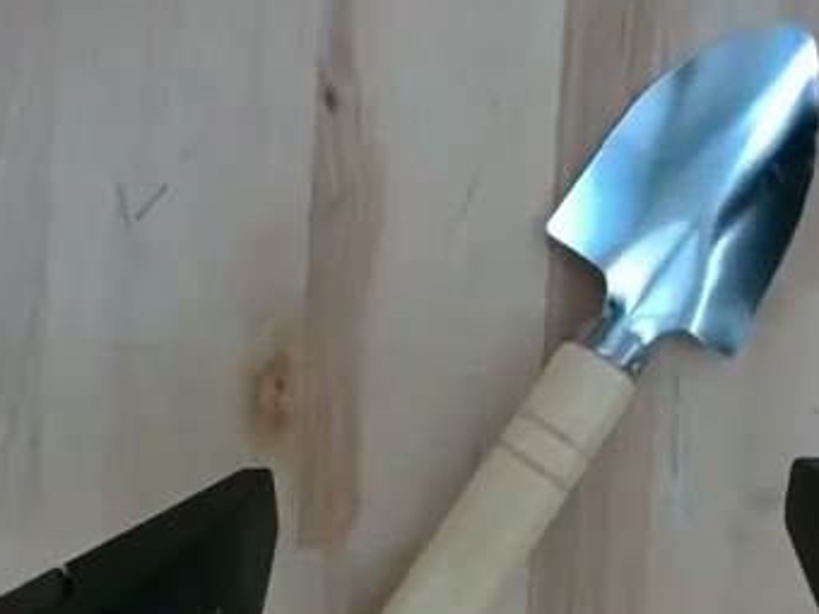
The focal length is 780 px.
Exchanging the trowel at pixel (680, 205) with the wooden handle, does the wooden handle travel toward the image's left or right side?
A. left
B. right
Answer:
B.
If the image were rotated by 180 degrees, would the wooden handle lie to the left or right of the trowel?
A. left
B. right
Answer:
B.
